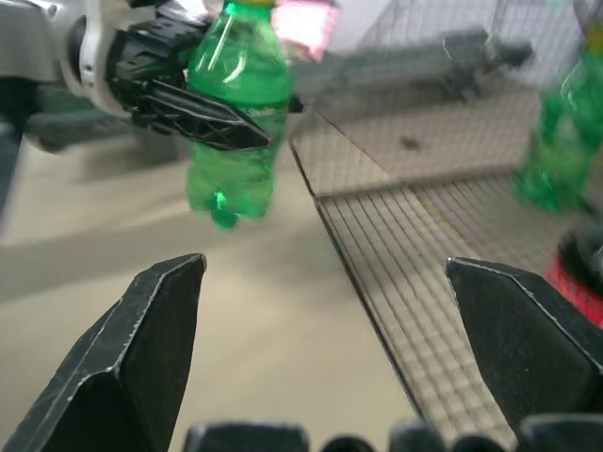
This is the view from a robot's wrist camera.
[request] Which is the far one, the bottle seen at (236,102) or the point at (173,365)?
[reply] The bottle seen at (236,102).
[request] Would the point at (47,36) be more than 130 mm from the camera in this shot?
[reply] Yes.
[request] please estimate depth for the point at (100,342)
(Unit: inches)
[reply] About 2.4 in.
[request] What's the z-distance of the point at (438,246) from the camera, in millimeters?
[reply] About 323 mm.
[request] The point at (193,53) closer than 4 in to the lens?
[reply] No.
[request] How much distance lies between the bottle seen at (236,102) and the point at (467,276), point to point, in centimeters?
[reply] About 15.7 cm.
